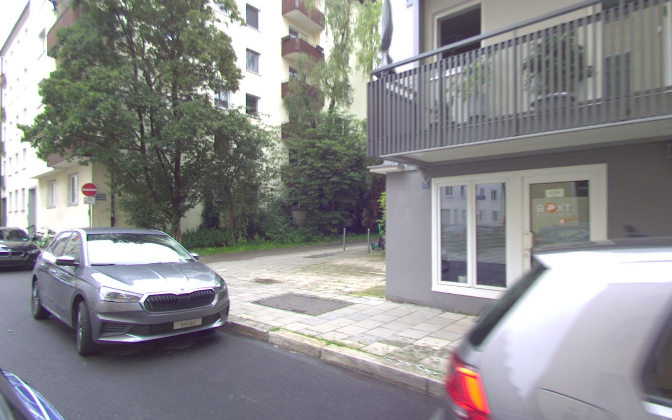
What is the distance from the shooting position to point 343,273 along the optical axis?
10.3 meters

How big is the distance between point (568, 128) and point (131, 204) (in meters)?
17.5

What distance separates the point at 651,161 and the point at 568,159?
85 centimetres

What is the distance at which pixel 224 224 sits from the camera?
22.4 metres

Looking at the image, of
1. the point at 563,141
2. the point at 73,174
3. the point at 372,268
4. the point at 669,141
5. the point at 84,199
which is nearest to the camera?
the point at 669,141

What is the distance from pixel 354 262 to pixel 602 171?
841 cm

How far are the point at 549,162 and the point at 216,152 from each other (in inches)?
644

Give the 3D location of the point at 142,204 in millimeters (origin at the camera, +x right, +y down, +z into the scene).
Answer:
(-8463, -241, 16849)

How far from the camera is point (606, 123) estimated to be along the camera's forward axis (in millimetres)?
3359

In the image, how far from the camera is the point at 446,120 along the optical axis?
441 centimetres

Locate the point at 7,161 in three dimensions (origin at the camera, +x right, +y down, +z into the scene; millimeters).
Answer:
(-26387, -3785, 31210)

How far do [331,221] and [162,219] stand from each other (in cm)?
880

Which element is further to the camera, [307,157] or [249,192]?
[307,157]

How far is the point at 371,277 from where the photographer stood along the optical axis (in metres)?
9.73

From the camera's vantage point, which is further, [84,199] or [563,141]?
[84,199]

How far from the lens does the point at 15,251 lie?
41.0 feet

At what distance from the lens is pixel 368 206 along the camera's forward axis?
25.1 metres

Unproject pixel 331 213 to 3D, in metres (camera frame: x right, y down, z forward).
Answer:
(-0.28, 0.22, 21.78)

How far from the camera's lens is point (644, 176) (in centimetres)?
438

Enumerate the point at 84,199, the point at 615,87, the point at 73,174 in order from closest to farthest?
the point at 615,87 → the point at 84,199 → the point at 73,174

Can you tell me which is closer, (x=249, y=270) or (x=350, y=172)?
(x=249, y=270)

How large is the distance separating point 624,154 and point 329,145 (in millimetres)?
16382

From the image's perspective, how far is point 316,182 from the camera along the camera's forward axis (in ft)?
66.5
